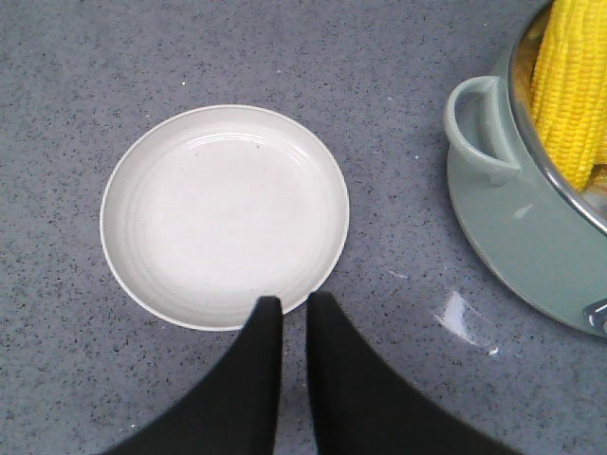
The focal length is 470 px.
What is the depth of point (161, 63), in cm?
46.5
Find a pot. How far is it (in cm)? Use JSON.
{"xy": [538, 231], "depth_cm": 29.4}
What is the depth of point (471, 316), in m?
0.369
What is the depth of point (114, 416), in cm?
33.1
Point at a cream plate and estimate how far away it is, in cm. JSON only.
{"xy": [226, 212], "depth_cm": 39.0}
